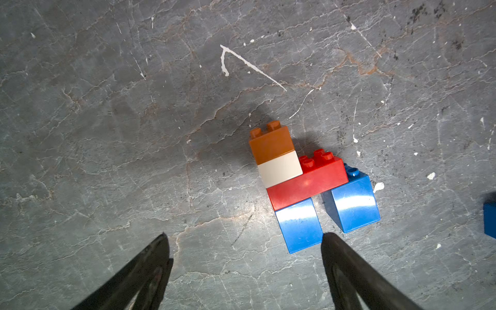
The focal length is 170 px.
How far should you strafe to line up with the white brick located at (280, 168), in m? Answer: Something like 0.025 metres to the right.
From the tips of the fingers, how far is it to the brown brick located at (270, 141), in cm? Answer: The fingertips are 6.9 centimetres from the brown brick located at (270, 141).
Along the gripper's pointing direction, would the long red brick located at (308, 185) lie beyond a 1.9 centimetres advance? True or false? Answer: true
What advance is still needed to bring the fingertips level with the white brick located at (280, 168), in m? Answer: Something like 0.052 metres.
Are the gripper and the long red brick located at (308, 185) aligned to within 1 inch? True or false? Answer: false
